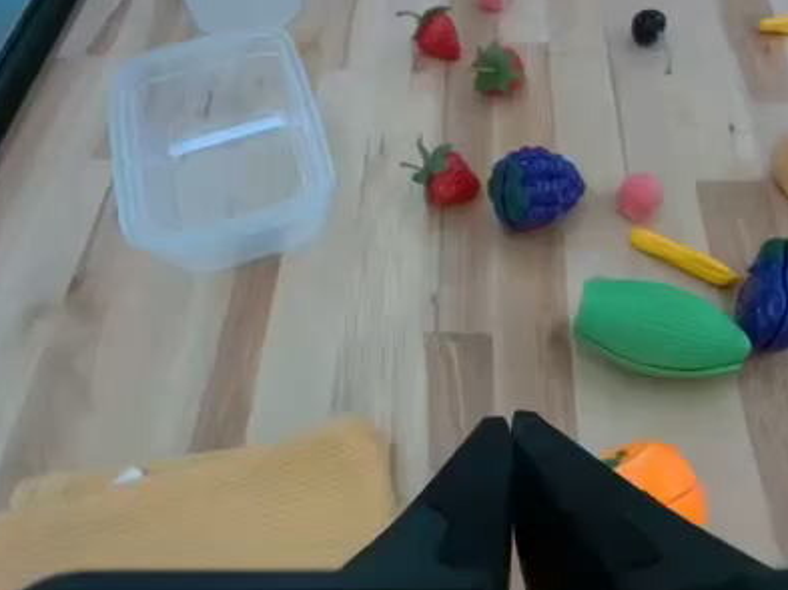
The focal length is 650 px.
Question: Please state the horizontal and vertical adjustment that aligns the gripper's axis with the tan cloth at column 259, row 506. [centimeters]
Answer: 9.4 centimeters left, then 11.9 centimeters down

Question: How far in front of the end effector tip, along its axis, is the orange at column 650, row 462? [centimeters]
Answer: about 15.1 centimeters

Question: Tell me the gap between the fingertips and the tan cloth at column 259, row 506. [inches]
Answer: about 8.4 inches

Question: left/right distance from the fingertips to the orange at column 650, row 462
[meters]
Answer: 0.079 meters right

